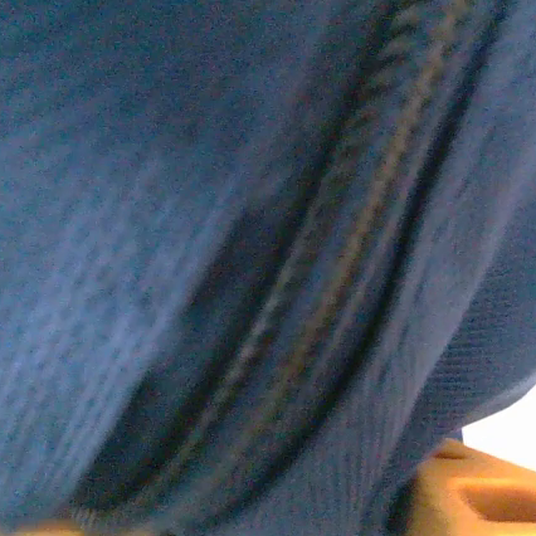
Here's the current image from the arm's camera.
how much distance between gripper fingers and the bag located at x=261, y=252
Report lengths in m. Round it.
0.06 metres
